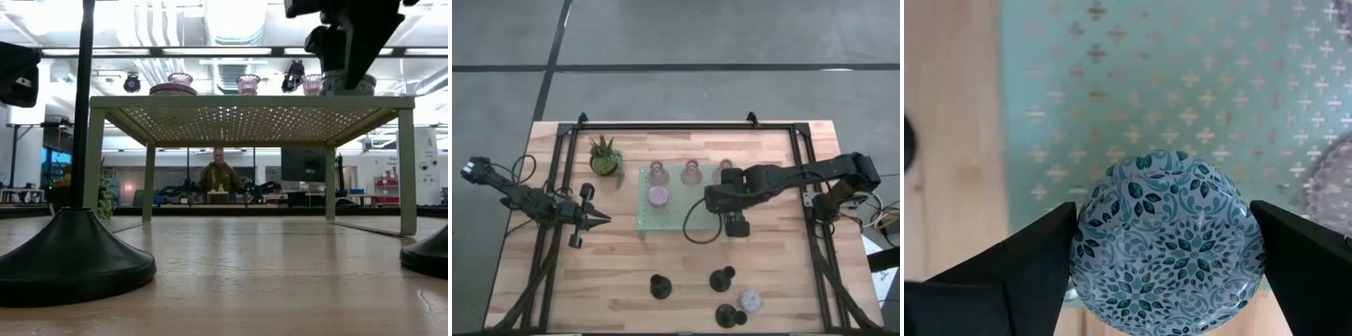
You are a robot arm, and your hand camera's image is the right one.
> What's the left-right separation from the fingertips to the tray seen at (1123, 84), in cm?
1.8 cm left.
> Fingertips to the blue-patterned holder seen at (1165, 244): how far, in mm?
21 mm.
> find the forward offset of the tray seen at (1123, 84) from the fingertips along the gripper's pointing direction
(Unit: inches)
1.2 in.
